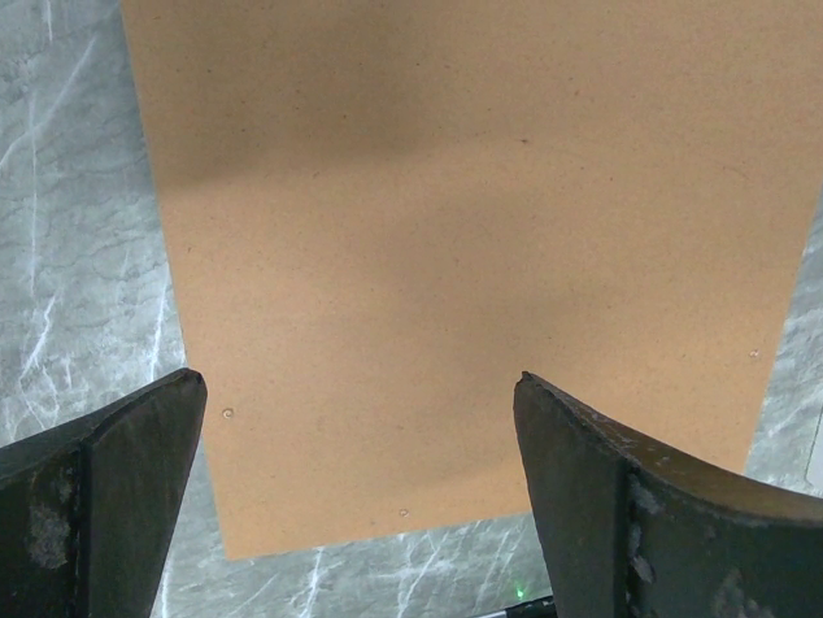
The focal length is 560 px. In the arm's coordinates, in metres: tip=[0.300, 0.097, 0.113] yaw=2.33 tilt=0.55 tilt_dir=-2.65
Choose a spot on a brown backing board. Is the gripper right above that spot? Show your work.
Brown backing board: pixel (488, 188)
Where the gripper would land: (328, 272)
Error right in the picture ≈ 0.069 m
Error up in the picture ≈ 0.035 m
Picture right, in the arm's axes = (cos(yaw), sin(yaw)) = (cos(2.33), sin(2.33)) = (-0.688, 0.725)
Picture up, in the arm's axes = (-sin(yaw), cos(yaw)) = (-0.725, -0.688)
Move = error right × picture right + error up × picture up = 0.069 × (-0.688, 0.725) + 0.035 × (-0.725, -0.688) = (-0.073, 0.026) m
New position = tip + move = (0.300, 0.097) + (-0.073, 0.026) = (0.227, 0.123) m
Length of the move = √((-0.073)² + 0.026²) = 0.077 m
Lined up (within 0.02 m)? 0.077 ≥ 0.02, so no
